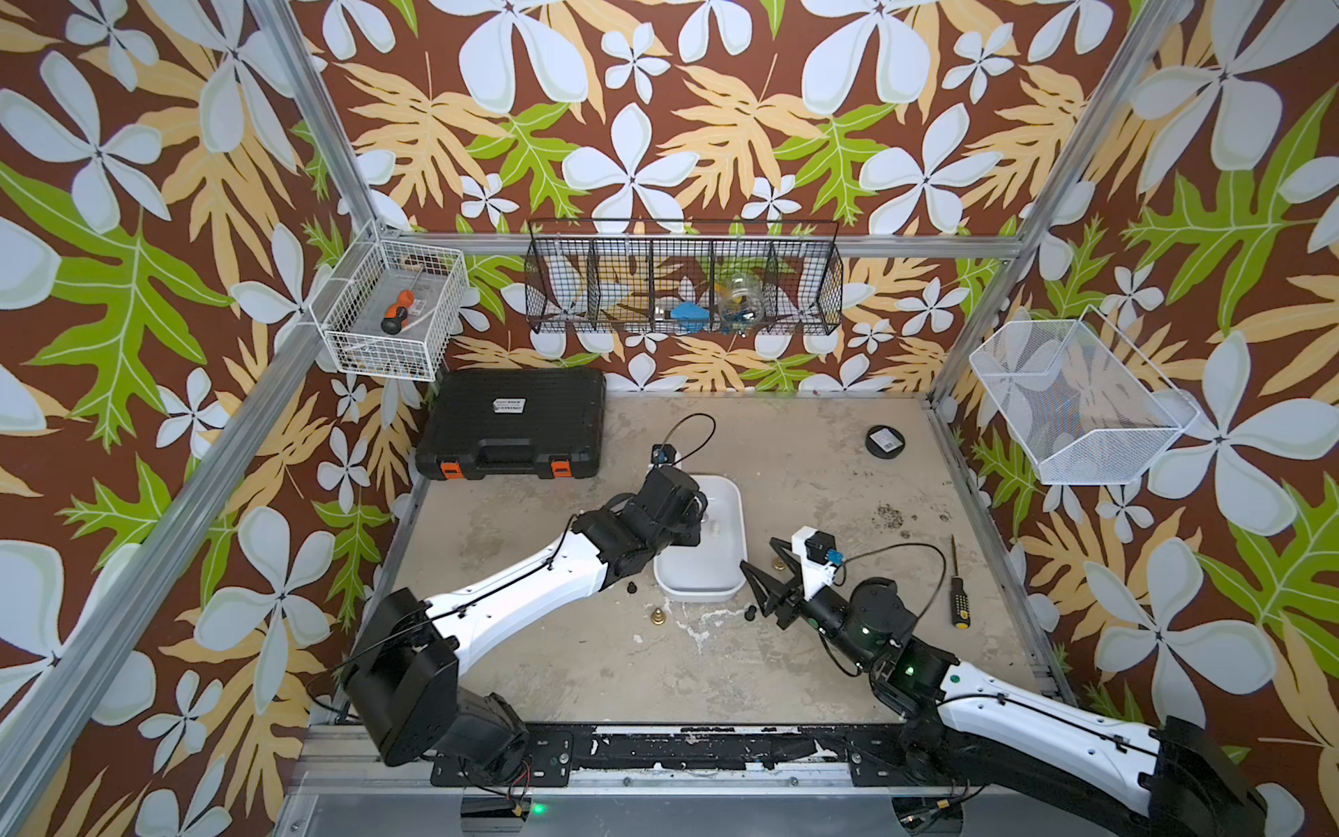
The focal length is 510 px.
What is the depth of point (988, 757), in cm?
59.4
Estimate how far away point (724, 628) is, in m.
0.887
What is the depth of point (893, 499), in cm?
105.5
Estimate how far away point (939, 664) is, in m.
0.601
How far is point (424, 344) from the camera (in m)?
0.775
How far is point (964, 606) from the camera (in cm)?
88.2
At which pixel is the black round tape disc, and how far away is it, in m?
(883, 441), 1.127 m
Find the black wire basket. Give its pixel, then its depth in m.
(630, 275), 1.010 m
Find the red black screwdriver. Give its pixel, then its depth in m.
(395, 315), 0.809 m
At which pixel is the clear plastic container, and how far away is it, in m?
(741, 301), 1.000 m
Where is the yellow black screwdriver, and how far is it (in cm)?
(958, 598), 89.2 cm
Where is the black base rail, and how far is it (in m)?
(870, 756), 0.758 m
